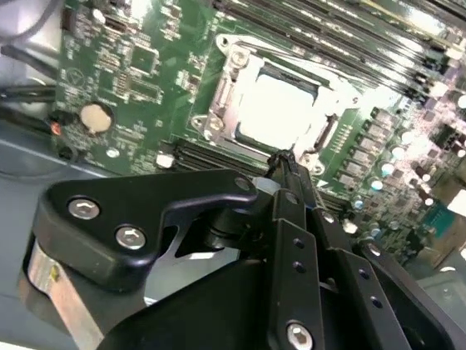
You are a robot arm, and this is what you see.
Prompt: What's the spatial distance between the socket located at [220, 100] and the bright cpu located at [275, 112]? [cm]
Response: I'd say 3.8 cm.

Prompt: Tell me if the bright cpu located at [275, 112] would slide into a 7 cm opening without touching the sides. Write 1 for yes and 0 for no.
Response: 1

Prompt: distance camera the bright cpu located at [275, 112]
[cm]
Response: Somewhere near 22.3 cm.

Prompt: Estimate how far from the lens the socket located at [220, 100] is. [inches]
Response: About 8.7 in from the camera.

